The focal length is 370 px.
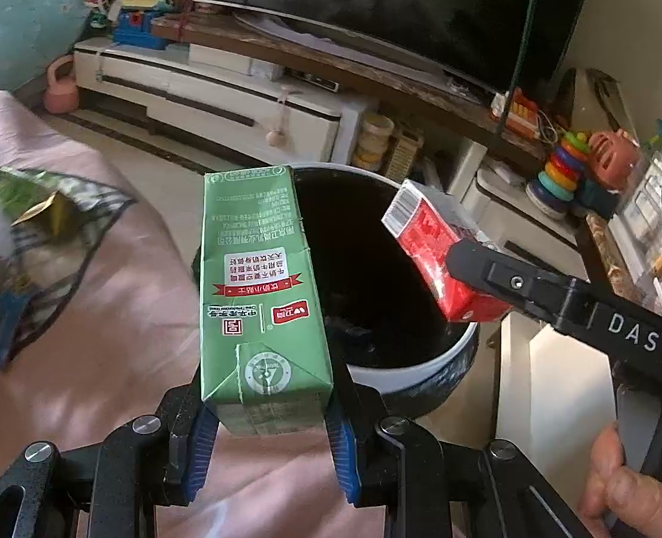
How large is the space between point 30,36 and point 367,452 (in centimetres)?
163.5

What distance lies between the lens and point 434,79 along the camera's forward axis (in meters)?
0.934

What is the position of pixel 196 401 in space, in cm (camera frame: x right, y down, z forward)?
(-3.3, 3.4, 8.5)

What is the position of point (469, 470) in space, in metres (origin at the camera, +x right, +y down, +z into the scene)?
(0.034, 0.046, 0.072)

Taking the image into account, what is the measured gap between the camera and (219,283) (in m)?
0.102

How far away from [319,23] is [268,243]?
44.12 inches

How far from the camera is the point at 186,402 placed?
84 mm

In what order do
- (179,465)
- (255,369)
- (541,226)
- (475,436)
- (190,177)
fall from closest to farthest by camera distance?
(179,465) < (255,369) < (475,436) < (541,226) < (190,177)

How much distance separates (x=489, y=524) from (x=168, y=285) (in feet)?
0.690

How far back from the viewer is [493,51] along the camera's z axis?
0.846 meters

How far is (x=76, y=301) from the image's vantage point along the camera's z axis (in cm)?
18.9

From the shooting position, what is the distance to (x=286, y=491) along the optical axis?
0.506ft

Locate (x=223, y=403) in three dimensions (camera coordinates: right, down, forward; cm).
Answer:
(-2.6, 3.3, 8.4)

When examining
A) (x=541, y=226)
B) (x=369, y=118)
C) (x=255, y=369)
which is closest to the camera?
(x=255, y=369)

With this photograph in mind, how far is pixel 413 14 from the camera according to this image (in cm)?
86.5

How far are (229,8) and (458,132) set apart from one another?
0.905 meters

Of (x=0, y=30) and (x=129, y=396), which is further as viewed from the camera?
(x=0, y=30)

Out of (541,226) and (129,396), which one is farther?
(541,226)

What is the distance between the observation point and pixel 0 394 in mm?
133

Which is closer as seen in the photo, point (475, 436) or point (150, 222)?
point (150, 222)

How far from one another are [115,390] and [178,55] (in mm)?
1215

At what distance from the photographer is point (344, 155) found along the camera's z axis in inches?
40.04

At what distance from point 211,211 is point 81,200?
0.191 m
